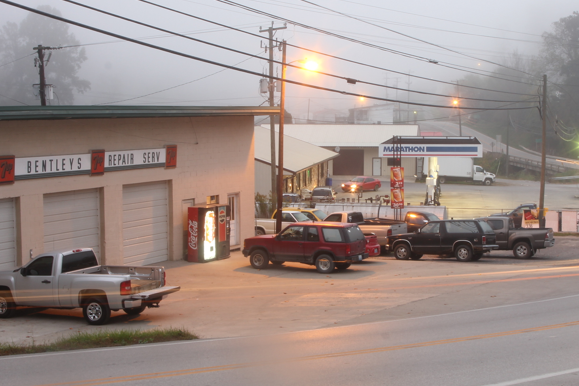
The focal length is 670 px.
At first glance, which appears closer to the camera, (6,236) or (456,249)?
(6,236)

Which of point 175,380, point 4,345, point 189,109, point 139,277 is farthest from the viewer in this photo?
point 189,109

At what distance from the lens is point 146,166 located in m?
25.4

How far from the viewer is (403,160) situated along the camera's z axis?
259ft

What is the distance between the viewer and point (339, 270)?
970 inches

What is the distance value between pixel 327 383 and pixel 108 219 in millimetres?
16005

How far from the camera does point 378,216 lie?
3422cm

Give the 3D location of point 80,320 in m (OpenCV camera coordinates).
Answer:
(-4.95, 3.04, 16.66)

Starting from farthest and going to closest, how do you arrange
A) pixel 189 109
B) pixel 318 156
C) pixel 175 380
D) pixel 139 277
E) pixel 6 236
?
pixel 318 156 → pixel 189 109 → pixel 6 236 → pixel 139 277 → pixel 175 380

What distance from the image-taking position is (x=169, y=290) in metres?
16.4

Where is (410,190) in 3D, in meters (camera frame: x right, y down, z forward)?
(11.83, -0.21, 64.85)

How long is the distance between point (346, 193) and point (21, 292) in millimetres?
43347

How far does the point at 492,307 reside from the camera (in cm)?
1628

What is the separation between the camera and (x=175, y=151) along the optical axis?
2641 cm

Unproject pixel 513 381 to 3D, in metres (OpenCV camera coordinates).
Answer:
(3.27, 2.76, 9.53)

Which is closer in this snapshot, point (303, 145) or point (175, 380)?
point (175, 380)

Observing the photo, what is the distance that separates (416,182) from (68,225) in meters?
54.8

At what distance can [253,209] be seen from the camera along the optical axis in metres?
31.1

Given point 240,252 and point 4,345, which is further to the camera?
point 240,252

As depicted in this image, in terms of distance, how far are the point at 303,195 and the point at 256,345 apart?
41937 millimetres

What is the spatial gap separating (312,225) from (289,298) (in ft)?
18.8

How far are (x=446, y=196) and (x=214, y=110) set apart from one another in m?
35.2

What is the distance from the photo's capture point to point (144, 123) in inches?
988
